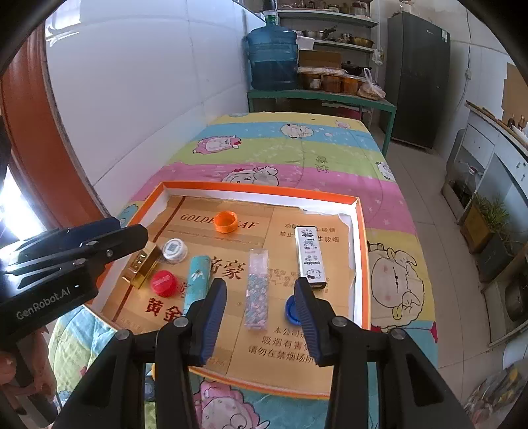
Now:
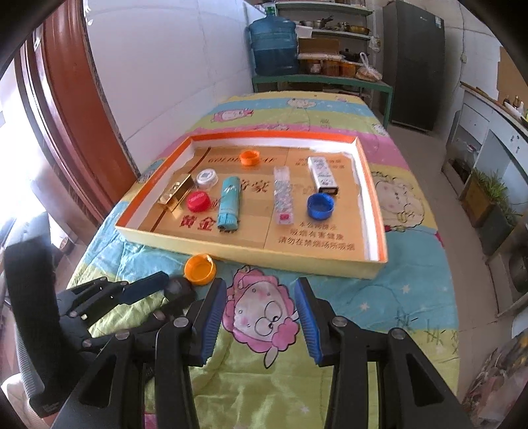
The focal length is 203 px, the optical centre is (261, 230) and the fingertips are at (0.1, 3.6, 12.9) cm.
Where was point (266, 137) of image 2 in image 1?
[248, 192]
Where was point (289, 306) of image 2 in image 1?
[254, 419]
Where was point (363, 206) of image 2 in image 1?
[354, 303]
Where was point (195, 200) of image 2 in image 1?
[160, 285]
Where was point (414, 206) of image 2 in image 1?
[414, 293]
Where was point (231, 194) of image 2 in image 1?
[198, 283]
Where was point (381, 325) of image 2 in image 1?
out of view
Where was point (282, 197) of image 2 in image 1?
[255, 301]
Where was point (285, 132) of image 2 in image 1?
[271, 184]
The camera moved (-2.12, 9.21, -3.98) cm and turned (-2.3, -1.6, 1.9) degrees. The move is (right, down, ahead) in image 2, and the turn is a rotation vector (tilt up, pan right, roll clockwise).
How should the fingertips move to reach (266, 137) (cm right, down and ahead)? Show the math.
In image 1: (248, 192)
Lens distortion: too large to triangulate
Depth by eye ≈ 31.4 cm
Right of the camera ≈ 0.8 cm
Down from the camera ≈ -15.5 cm
From the fingertips = (right, down, depth) - fingertips = (0.8, -15.5, 31.4) - (0.1, 3.6, 12.9) = (0.7, -19.1, 18.5) cm
Between the fingers? no
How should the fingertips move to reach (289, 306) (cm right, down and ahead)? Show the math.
In image 1: (254, 419)
Lens distortion: too large to triangulate
Depth by eye ≈ 16.2 cm
Right of the camera ≈ 2.3 cm
Down from the camera ≈ 6.3 cm
From the fingertips = (right, down, depth) - fingertips = (2.3, 6.3, 16.2) - (0.1, 3.6, 12.9) = (2.2, 2.7, 3.3) cm
Between the fingers? no
